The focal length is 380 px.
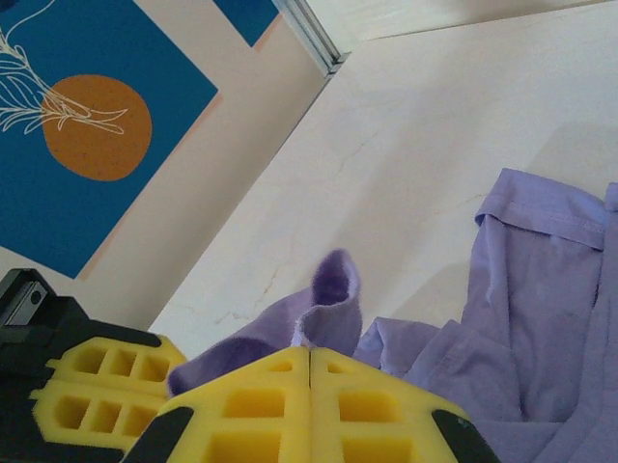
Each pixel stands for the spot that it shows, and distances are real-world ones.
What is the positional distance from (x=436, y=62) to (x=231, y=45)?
367 mm

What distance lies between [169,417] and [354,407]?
34mm

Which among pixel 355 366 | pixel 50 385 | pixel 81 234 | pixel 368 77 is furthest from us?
pixel 368 77

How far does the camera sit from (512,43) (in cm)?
49.8

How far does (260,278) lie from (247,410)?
0.476 meters

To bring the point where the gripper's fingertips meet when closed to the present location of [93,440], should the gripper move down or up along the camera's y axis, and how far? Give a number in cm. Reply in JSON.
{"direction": "down", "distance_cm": 3.6}

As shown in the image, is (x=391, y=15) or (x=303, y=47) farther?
(x=303, y=47)

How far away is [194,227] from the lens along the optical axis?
726 mm

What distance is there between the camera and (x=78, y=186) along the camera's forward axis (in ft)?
1.916

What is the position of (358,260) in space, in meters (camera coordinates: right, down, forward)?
(0.062, 0.035, 0.456)

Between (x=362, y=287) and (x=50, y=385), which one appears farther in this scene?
(x=362, y=287)

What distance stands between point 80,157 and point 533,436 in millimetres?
645

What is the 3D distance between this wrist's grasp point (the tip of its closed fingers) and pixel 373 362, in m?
0.292

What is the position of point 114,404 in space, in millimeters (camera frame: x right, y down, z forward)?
(-69, 62, 135)

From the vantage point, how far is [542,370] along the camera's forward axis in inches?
10.51

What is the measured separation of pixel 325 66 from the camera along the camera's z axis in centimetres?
82.5

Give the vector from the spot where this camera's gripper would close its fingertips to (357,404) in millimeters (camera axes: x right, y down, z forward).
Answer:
(8, 0, -22)

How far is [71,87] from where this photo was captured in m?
0.550

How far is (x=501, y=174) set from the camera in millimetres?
375

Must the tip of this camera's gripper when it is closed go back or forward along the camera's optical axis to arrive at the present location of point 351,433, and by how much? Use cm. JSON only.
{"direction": "back", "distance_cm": 3.5}

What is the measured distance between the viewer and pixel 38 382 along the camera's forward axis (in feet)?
0.441

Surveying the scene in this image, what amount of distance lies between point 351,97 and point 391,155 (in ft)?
0.636

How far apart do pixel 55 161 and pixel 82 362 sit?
52.6cm

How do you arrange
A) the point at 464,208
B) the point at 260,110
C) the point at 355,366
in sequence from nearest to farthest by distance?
the point at 355,366 → the point at 464,208 → the point at 260,110

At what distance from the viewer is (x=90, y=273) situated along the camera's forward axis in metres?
0.623

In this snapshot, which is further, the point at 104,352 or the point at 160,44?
the point at 160,44

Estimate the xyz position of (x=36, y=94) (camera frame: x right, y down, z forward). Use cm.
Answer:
(-37.9, -19.3, 52.5)
